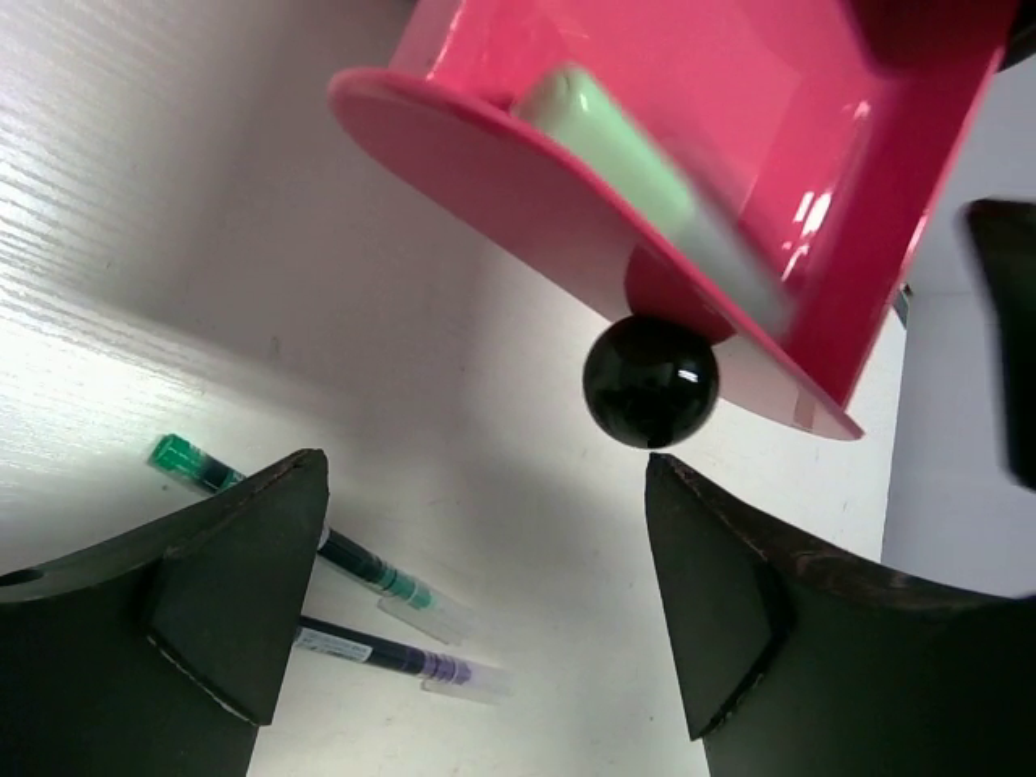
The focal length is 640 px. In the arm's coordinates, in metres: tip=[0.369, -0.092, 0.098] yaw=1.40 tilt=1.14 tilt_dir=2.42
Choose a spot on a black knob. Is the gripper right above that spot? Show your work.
Black knob: at (649, 373)
Going straight down, the gripper lands at: (296, 446)
Error right in the image ≈ 0.012 m
Error up in the image ≈ 0.021 m
Image right, in the arm's axes = (cos(yaw), sin(yaw)) = (cos(1.40), sin(1.40)) = (0.170, 0.985)
Image up, in the arm's axes = (-sin(yaw), cos(yaw)) = (-0.985, 0.170)
Move = error right × image right + error up × image up = 0.012 × (0.170, 0.985) + 0.021 × (-0.985, 0.170) = (-0.019, 0.015) m
New position = tip + move = (0.369, -0.092) + (-0.019, 0.015) = (0.350, -0.077) m
Length of the move = √((-0.019)² + 0.015²) = 0.024 m
Lined up (within 0.02 m)? 0.024 ≥ 0.02, so no
